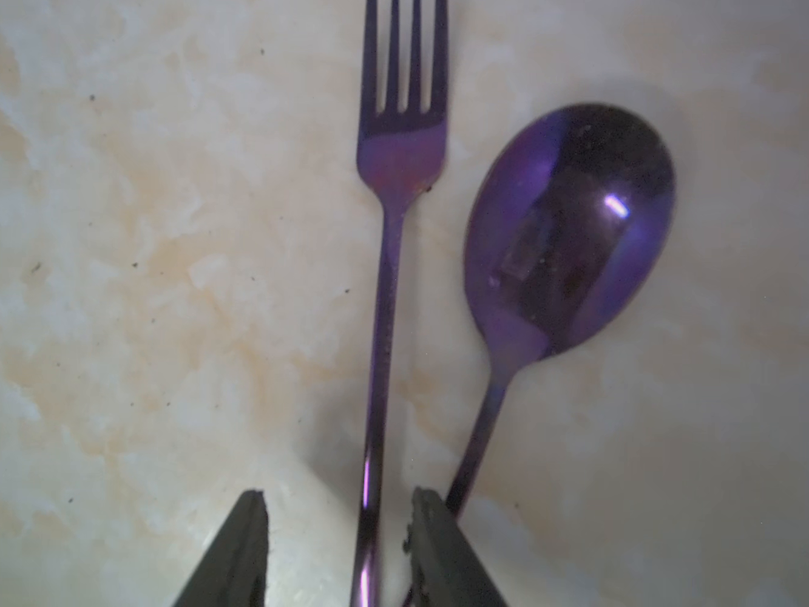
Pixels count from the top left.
**If the image were mistakenly rotated a full 360 degrees, which side of centre would the purple spoon seen at <571, 231> land on, left or right?
1: left
2: right**
2

**To shift the view from the purple spoon seen at <571, 231> toward the purple fork seen at <399, 149>, should the camera pan right or left?
1: left
2: right**
1

